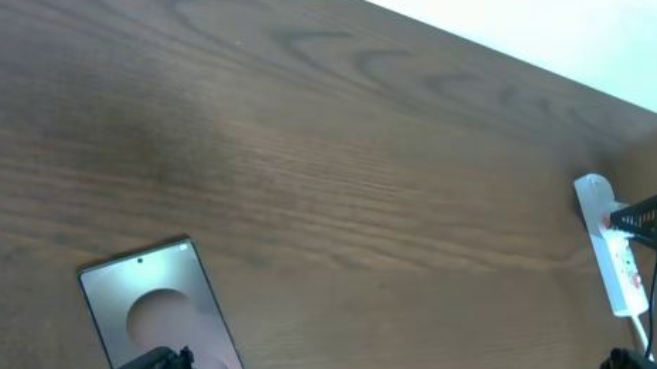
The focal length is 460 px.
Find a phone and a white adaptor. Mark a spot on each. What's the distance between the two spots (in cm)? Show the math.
Phone: at (146, 287), depth ~ 31.9 cm
White adaptor: at (618, 267), depth ~ 62.5 cm
Offset in the image plane ~ 47.6 cm
Depth offset = 62.5 - 31.9 = 30.6 cm
Total distance = sqrt(offset in the image plane**2 + depth offset**2) = sqrt(47.6**2 + 30.6**2) = 56.6 cm
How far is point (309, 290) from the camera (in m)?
0.40
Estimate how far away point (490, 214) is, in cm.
56.2
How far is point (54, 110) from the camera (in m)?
0.34
